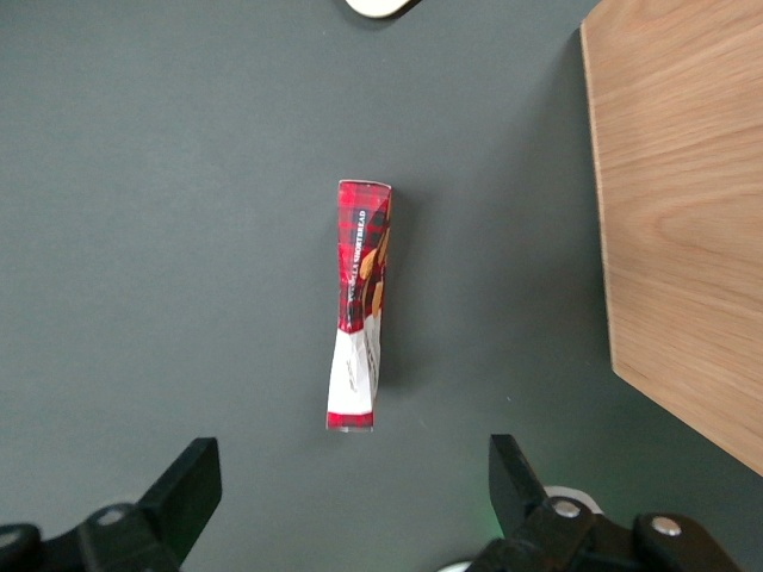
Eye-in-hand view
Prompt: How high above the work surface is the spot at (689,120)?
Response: 15.1 centimeters.

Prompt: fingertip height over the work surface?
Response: 32.1 centimeters.

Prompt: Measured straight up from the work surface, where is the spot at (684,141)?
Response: 14.5 centimeters.

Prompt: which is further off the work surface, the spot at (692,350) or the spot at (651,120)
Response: The spot at (692,350).

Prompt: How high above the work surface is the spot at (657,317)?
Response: 10.1 centimeters.

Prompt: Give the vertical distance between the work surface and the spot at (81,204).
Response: 0.0 centimeters.

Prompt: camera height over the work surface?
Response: 47.1 centimeters.

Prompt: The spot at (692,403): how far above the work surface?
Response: 14.3 centimeters.

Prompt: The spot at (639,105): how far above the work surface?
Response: 9.3 centimeters.

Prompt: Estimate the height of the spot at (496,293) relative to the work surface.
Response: 0.0 centimeters.

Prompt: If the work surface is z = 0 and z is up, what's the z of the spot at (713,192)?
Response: 17.1 centimeters.

